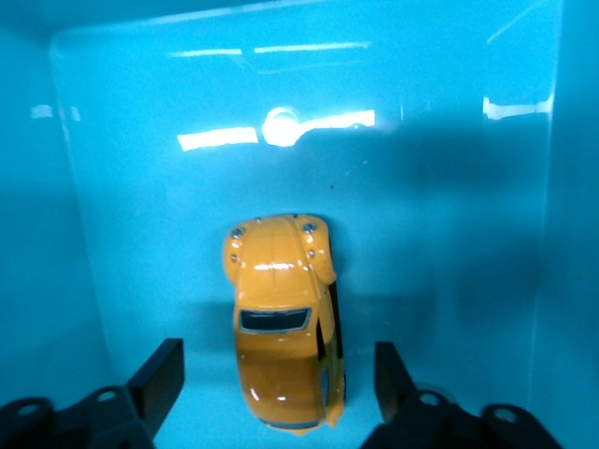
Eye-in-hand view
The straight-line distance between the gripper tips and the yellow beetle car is 3.5 centimetres.
